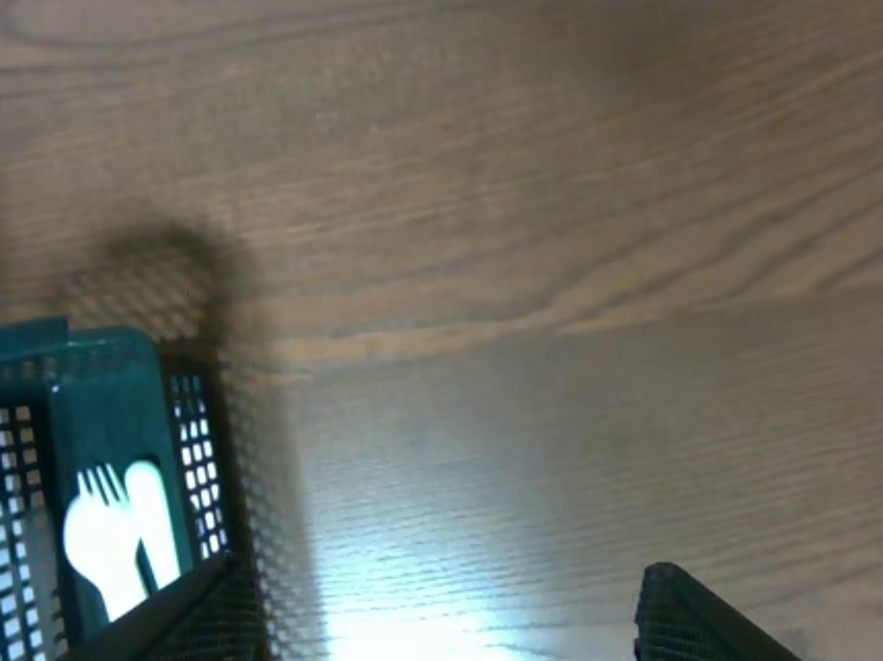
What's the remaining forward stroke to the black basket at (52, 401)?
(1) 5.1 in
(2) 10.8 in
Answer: 2
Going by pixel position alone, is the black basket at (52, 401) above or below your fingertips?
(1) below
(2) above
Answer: 2
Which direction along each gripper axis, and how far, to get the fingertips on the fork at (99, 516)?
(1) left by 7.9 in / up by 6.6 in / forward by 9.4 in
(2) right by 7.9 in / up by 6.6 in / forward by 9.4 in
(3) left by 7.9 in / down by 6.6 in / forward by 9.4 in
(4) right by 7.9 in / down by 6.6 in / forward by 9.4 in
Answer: 3
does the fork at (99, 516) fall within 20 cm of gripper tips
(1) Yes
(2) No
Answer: 2
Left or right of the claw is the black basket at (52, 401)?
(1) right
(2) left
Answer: 2
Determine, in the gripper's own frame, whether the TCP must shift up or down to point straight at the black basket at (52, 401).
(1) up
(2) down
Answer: 2
